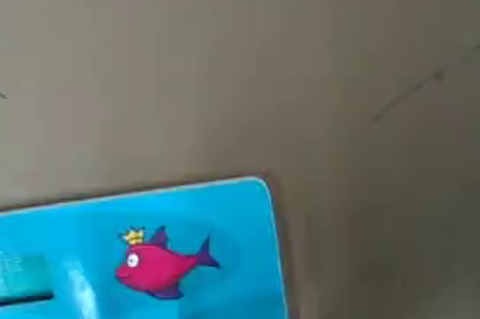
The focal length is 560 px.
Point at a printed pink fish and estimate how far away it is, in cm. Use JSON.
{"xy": [161, 263], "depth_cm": 16.5}
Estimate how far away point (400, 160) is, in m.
0.162
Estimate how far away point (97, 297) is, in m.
0.168
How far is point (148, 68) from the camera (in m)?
0.156
